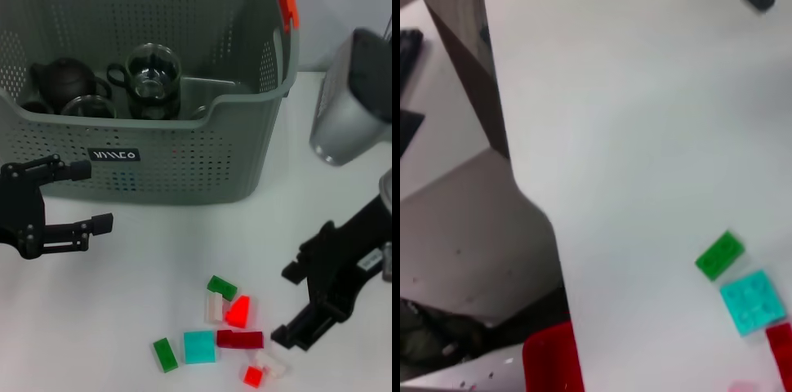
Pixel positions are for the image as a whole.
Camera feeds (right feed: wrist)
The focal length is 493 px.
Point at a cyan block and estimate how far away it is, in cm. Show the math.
Position in the image: (752, 303)
Edge pixels: (742, 277), (764, 327)
Size in the image = √((764 - 742)² + (327 - 277)²) = 55 px
Actual size ≈ 3.3 cm
Depth = focal length × actual size / size in the image = 493 × 3.3 / 55 = 29.6 cm
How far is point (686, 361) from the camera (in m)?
0.313
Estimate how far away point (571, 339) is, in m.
0.810
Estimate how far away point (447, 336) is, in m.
1.020
